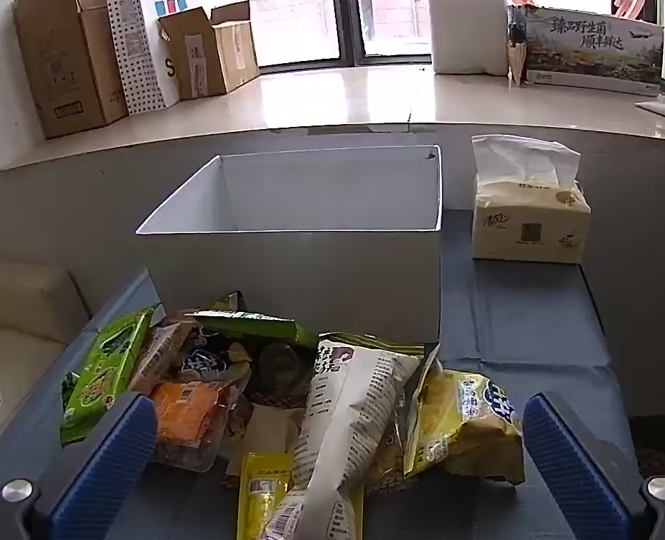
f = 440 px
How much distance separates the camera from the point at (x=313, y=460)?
24.1cm
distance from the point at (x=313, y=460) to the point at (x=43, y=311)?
89.2cm
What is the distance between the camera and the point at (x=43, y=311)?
85.2cm
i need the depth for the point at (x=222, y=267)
40.1cm
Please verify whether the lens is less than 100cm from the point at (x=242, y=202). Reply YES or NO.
YES
